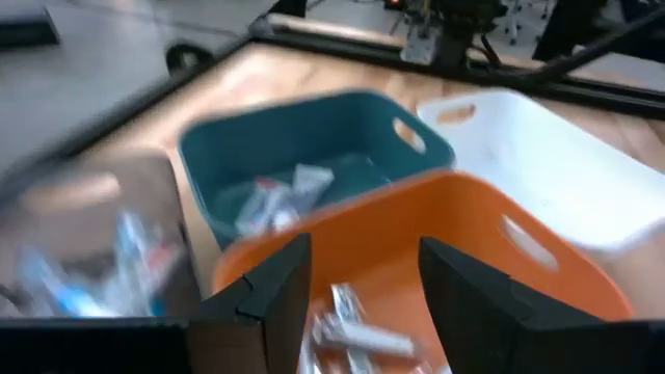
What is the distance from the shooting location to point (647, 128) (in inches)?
19.31

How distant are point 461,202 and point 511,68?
43.5 cm

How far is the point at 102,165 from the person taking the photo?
0.784ft

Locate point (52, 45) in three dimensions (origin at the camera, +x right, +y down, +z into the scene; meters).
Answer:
(-2.086, -1.069, 2.455)

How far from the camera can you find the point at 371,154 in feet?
1.221

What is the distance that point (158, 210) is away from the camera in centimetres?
25.5

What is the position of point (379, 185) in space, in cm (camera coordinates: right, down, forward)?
(4.6, -0.5, 35.0)

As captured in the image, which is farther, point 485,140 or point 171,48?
point 171,48

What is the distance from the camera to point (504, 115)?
0.377m

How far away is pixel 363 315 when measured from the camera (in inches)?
9.69

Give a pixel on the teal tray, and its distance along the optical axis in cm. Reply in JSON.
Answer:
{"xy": [353, 130], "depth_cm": 36.4}

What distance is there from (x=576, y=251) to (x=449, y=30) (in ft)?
1.433

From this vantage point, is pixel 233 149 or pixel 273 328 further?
pixel 233 149

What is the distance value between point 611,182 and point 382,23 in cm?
355.0

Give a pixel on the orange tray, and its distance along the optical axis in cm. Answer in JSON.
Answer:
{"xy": [416, 223], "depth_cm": 26.8}

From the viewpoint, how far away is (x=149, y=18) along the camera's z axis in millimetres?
3022

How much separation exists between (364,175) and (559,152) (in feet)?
0.656

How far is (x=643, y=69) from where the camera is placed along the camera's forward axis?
65.0 cm

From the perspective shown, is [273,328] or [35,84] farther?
[35,84]
